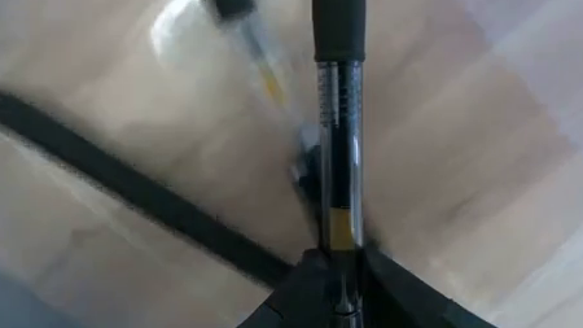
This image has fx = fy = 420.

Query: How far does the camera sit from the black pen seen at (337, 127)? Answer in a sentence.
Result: The black pen seen at (337, 127) is at a depth of 0.094 m.
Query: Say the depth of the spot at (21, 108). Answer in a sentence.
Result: The camera depth at the spot at (21, 108) is 0.121 m.
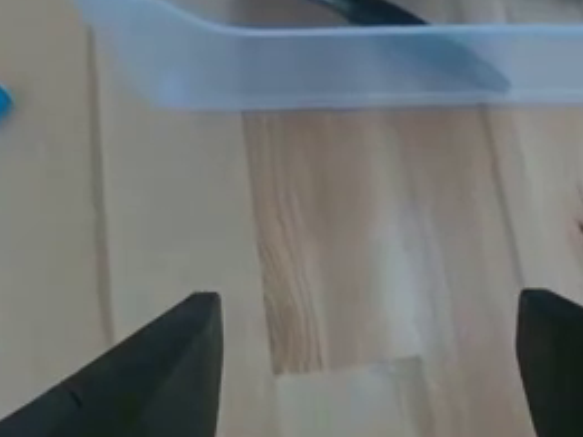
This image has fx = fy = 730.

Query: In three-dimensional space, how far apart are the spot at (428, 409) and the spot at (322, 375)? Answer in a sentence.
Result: Measured point to point, the spot at (428, 409) and the spot at (322, 375) are 0.031 m apart.
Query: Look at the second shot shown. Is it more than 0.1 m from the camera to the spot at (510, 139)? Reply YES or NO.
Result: YES.
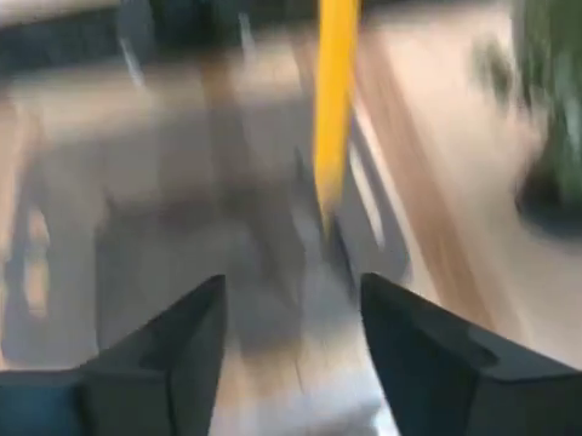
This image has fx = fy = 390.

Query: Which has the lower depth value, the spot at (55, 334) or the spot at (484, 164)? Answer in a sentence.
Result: Of the spot at (55, 334) and the spot at (484, 164), the one in front from the camera's view is the spot at (55, 334).
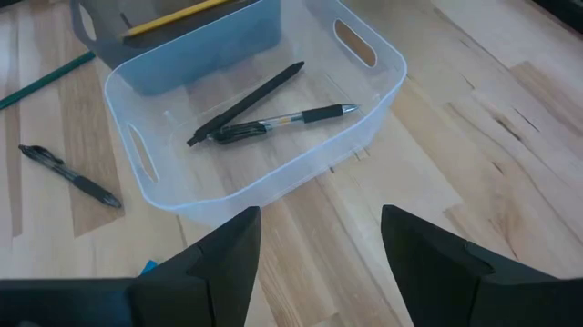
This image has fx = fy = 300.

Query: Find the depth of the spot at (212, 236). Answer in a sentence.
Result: The estimated depth of the spot at (212, 236) from the camera is 0.081 m.
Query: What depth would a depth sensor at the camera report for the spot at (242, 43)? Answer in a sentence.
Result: The distance from the camera to the spot at (242, 43) is 0.292 m.
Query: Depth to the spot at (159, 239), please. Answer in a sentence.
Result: Seen from the camera, the spot at (159, 239) lies at a depth of 0.245 m.
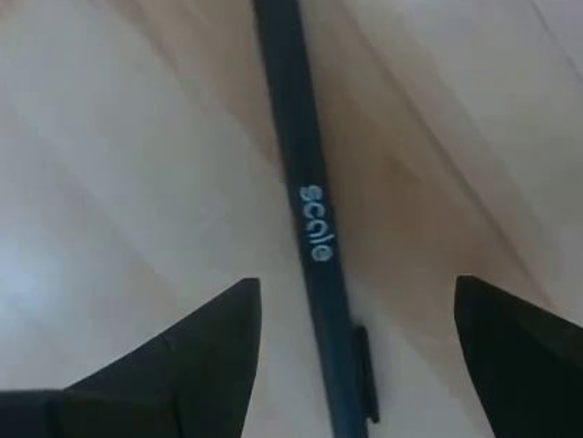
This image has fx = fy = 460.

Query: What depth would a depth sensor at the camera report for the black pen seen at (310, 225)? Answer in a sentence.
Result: The black pen seen at (310, 225) appears at a camera distance of 0.108 m.
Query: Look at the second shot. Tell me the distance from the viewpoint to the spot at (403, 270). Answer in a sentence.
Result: Looking through the camera, the spot at (403, 270) is about 0.217 m away.
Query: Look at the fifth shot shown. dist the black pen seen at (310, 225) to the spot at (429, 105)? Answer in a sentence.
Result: The distance separating the black pen seen at (310, 225) and the spot at (429, 105) is roughly 0.038 m.
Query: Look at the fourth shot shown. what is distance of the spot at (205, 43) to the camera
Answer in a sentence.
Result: The estimated depth of the spot at (205, 43) from the camera is 0.259 m.
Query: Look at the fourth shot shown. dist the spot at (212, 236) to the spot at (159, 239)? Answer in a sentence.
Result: The spot at (212, 236) and the spot at (159, 239) sit about 0.191 m from each other.
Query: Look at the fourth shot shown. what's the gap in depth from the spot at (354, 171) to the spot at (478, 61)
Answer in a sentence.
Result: From the viewpoint, the spot at (478, 61) is farther than the spot at (354, 171) by approximately 0.046 m.
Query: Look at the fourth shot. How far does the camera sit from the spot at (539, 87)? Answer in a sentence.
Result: Relative to the camera, the spot at (539, 87) sits at a depth of 0.284 m.
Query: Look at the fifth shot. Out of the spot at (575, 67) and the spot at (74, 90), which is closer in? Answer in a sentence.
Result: Comparing the spot at (575, 67) and the spot at (74, 90), the smaller distance from the camera belongs to the spot at (575, 67).
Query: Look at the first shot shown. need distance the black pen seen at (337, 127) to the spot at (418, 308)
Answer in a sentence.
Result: Measured in 3D, the distance from the black pen seen at (337, 127) to the spot at (418, 308) is 0.043 m.
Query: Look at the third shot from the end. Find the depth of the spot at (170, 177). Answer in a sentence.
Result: Judging by eye, the spot at (170, 177) is 0.305 m from the camera.
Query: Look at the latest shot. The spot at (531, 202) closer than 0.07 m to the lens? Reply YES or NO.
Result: NO.
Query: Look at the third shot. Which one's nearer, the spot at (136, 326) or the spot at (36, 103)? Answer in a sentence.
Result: Comparing the spot at (136, 326) and the spot at (36, 103), the smaller distance from the camera belongs to the spot at (136, 326).
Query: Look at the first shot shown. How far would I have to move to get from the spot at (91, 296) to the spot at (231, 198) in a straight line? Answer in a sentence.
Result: In the real scene, the spot at (91, 296) and the spot at (231, 198) are separated by 0.057 m, point to point.
